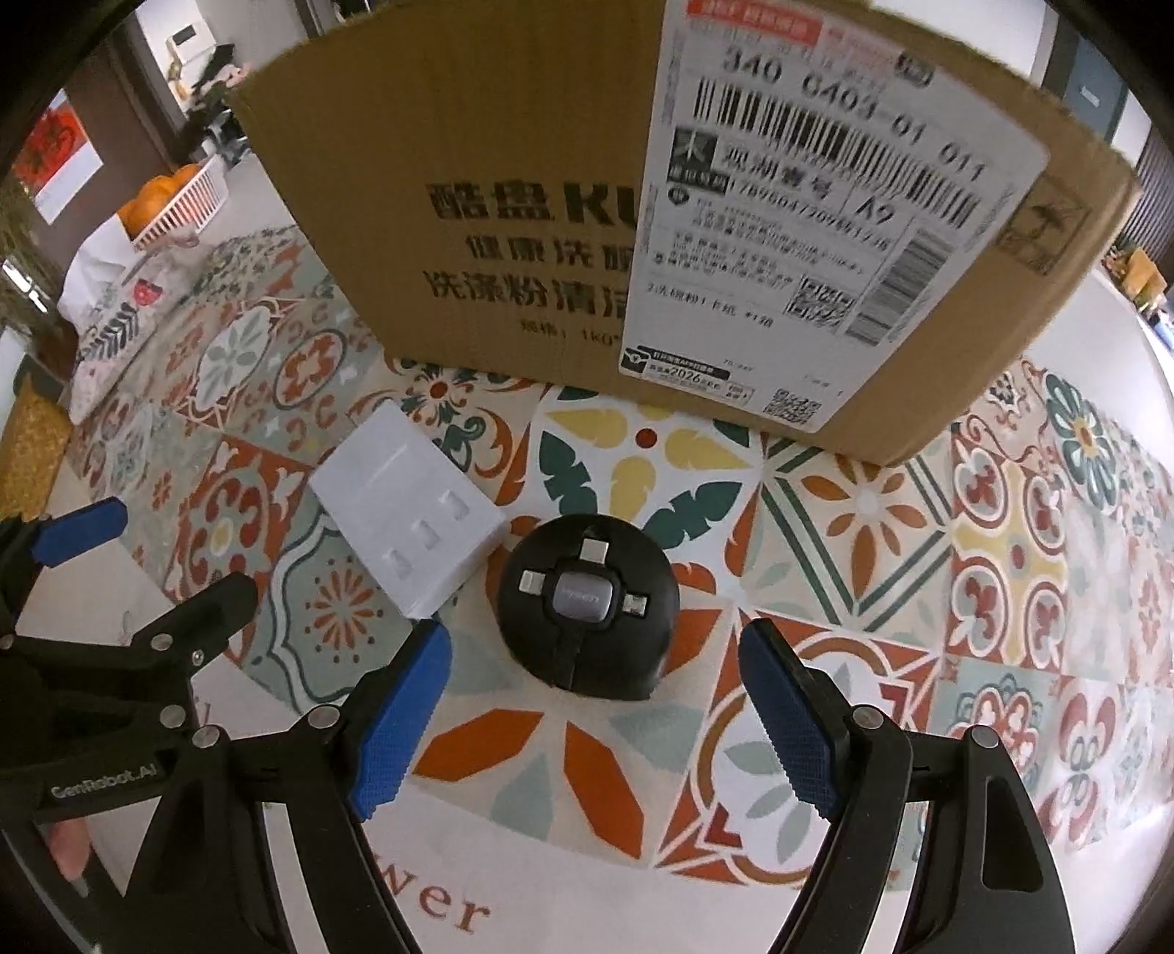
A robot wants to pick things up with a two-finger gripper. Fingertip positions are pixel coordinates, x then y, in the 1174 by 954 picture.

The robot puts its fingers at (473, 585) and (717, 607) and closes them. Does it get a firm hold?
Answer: Yes

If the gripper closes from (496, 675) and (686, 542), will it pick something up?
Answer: Yes

